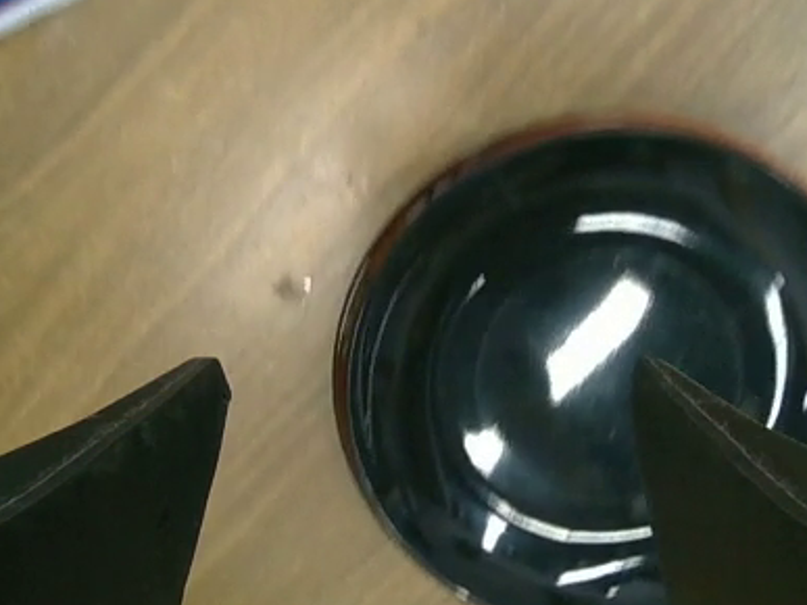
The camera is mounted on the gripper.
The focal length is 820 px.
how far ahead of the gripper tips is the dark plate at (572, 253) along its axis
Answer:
0.07 meters
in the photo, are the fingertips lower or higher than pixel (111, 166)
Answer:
Lower
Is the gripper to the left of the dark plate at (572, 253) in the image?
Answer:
Yep
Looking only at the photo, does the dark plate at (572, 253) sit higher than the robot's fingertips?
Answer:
Yep
